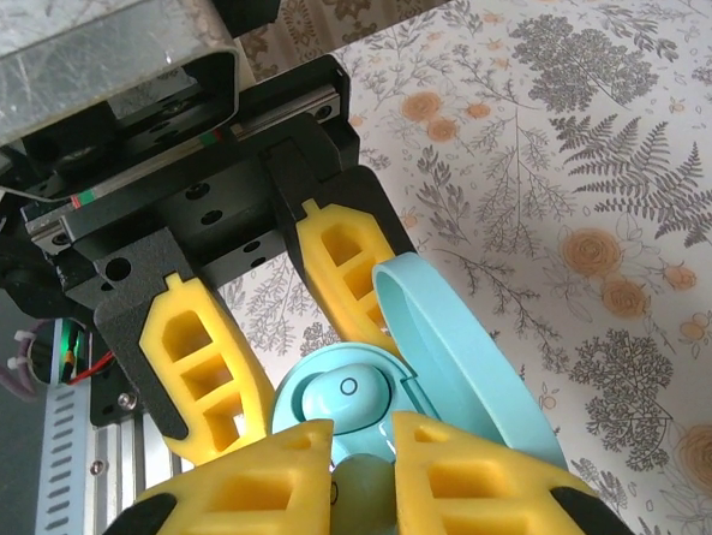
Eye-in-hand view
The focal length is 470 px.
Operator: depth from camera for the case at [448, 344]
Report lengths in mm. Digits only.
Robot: 81
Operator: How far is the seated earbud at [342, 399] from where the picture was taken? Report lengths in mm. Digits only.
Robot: 108
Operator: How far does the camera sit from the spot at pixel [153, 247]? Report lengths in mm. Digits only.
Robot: 115
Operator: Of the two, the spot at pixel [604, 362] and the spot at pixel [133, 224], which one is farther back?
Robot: spot at pixel [604, 362]
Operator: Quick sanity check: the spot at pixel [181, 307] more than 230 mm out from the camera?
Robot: Nope
